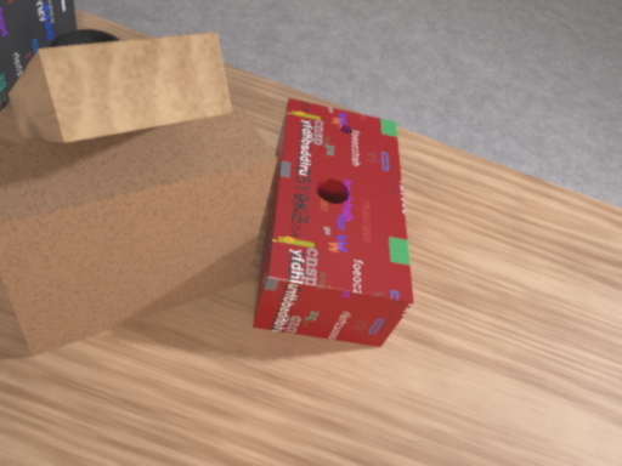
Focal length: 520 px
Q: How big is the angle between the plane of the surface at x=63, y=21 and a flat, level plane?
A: 90 deg
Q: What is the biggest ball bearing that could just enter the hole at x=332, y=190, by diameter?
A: 0.024 m
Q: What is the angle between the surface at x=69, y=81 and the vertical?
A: 41 deg
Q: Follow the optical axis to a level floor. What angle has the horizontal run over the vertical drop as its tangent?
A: 41 deg
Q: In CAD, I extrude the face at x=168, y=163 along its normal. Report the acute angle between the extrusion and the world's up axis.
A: 0 deg
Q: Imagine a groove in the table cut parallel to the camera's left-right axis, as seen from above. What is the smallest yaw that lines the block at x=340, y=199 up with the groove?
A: 87 deg
